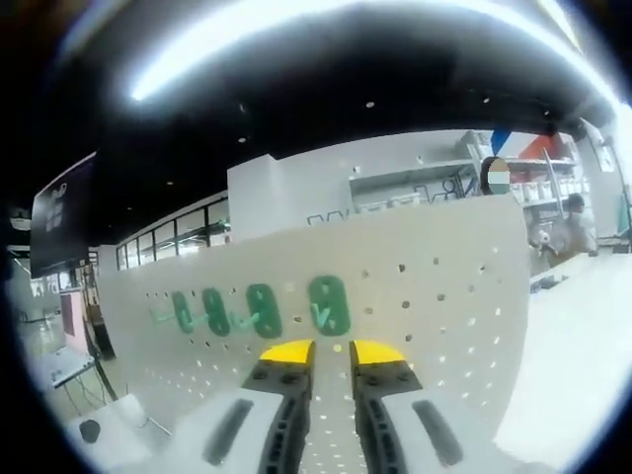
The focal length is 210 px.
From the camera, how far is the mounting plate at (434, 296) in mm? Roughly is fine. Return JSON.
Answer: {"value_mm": 125}
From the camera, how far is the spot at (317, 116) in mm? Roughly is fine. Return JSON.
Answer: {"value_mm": 2143}
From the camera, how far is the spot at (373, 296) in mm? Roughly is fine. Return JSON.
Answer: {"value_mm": 133}
